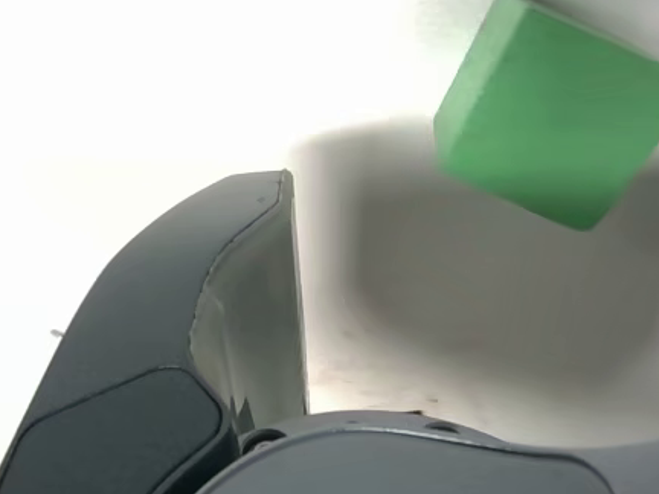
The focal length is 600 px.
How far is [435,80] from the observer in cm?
16.9

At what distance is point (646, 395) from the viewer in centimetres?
21.3

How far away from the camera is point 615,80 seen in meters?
0.123

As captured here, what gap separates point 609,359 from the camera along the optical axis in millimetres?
207

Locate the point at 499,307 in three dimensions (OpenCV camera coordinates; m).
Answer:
(0.056, 0.020, 0.203)

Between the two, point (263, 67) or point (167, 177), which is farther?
point (167, 177)

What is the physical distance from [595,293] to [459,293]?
0.138 feet

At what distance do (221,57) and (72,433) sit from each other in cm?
13.2

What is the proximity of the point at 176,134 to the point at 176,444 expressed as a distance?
0.455 ft

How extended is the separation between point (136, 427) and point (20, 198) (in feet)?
0.557

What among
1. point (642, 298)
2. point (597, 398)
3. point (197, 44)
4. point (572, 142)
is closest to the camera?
point (572, 142)

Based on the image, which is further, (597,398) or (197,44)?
(597,398)

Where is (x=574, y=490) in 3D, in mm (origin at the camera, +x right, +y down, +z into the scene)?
(22, 22, 56)

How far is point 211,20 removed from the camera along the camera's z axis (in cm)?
16.8

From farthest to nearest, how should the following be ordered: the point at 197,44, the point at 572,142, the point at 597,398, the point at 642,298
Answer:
the point at 597,398 → the point at 642,298 → the point at 197,44 → the point at 572,142

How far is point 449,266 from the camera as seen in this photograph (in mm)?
198

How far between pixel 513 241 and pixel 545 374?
55 millimetres

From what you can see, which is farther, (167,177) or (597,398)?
(597,398)

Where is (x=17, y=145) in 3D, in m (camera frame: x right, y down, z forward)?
(-0.107, -0.035, 0.196)

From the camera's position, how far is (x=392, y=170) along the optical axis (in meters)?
0.184

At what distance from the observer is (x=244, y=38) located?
170mm

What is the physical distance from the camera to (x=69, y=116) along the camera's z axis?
0.618 ft
